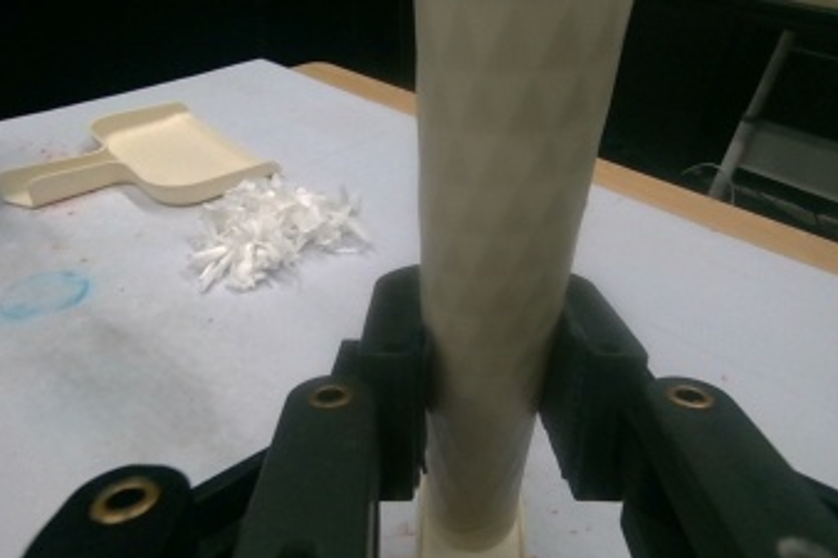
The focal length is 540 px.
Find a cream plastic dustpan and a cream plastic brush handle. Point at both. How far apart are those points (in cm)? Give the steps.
Cream plastic dustpan: at (161, 154), depth ~ 48.6 cm
Cream plastic brush handle: at (43, 183), depth ~ 40.7 cm
Difference across the image ~ 6.7 cm
Depth difference = 48.6 - 40.7 = 7.9 cm
Distance = sqrt(difference across the image**2 + depth difference**2) = sqrt(6.7**2 + 7.9**2) = 10.4 cm
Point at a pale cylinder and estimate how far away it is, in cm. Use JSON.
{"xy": [520, 55], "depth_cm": 5.6}
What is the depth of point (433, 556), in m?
0.147
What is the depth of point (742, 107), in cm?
151.7
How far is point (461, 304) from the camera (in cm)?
8.0
